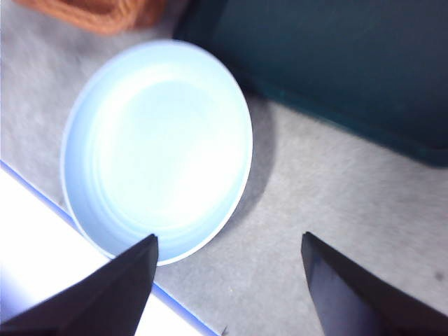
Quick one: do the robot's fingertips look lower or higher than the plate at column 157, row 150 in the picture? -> The robot's fingertips are lower in the picture.
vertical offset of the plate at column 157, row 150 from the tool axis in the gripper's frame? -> Shift 2.3 centimeters down.
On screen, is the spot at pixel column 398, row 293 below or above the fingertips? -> In the picture, the spot at pixel column 398, row 293 is below the fingertips.
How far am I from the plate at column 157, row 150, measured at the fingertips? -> Distance is 20.0 centimeters.
